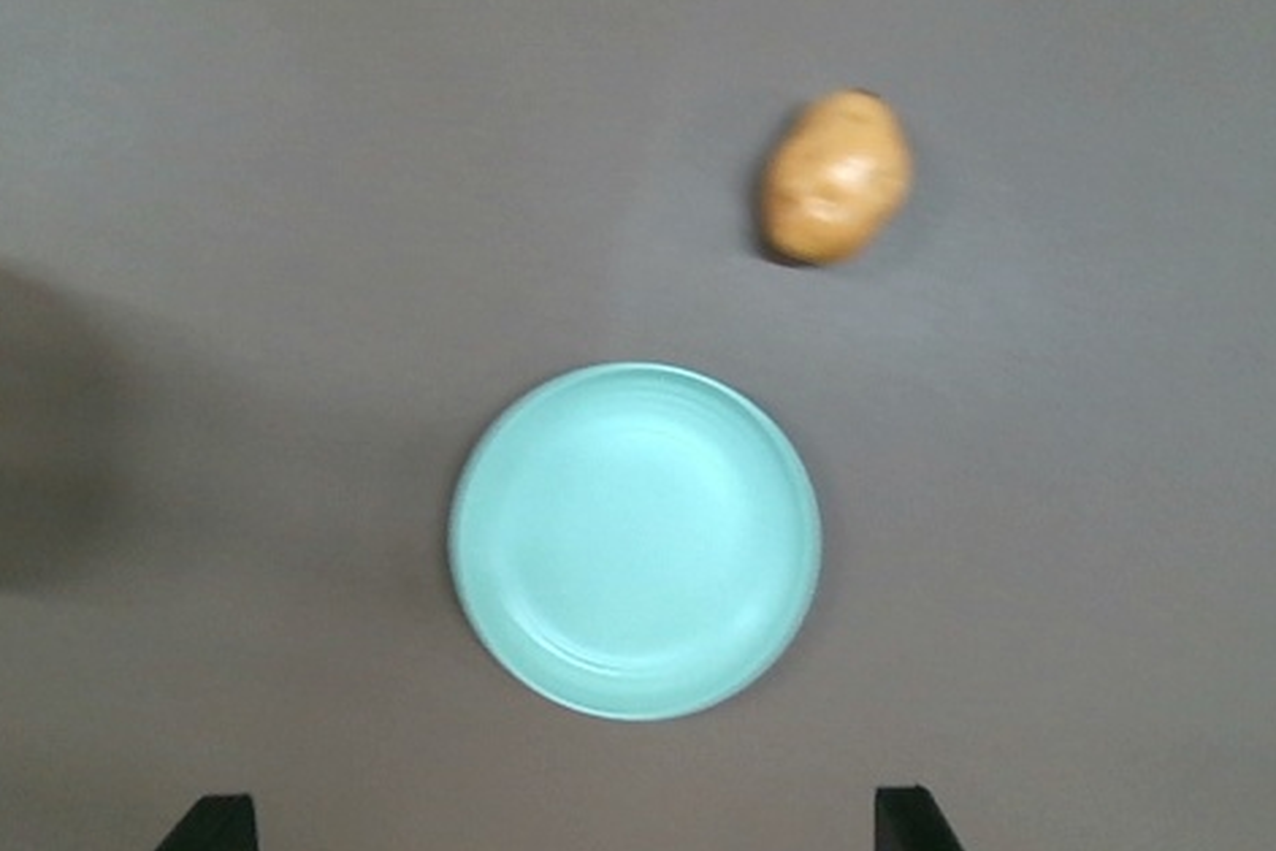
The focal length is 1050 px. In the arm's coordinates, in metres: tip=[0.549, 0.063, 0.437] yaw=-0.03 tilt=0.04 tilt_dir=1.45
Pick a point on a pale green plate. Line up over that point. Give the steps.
Pale green plate: at (635, 513)
Going straight down, the gripper lands at: (627, 449)
Error right in the image ≈ 0.003 m
Error up in the image ≈ -0.036 m
Image right, in the arm's axes = (cos(yaw), sin(yaw)) = (cos(-0.03), sin(-0.03)) = (1.000, -0.030)
Image up, in the arm's axes = (-sin(yaw), cos(yaw)) = (0.030, 1.000)
Move = error right × image right + error up × image up = 0.003 × (1.000, -0.030) + (-0.036) × (0.030, 1.000) = (0.002, -0.036) m
Goal = tip + move = (0.549, 0.063) + (0.002, -0.036) = (0.551, 0.027) m
Distance to move = √(0.002² + (-0.036)²) = 0.036 m
Lined up to begin with (within 0.02 m)? 0.036 ≥ 0.02, so no
